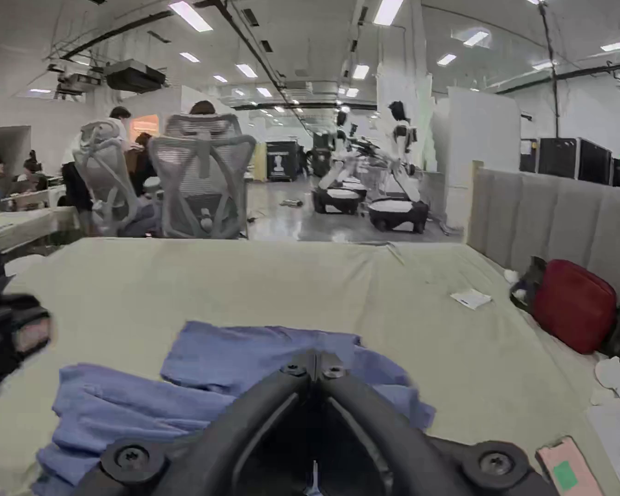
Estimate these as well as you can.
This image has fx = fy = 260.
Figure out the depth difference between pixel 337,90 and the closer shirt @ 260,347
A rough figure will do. Roughly 6.5 m.
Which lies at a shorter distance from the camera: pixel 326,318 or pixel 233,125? That would be pixel 326,318.
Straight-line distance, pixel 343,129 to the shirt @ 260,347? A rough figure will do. Just about 3.7 m.
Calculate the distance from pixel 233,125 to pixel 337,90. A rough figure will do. My estimate is 7.3 m.
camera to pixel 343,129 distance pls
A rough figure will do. The camera is 3.6 m from pixel 343,129.
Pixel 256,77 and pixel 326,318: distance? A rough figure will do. About 8.1 m.
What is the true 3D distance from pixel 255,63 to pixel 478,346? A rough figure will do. Approximately 8.0 m.
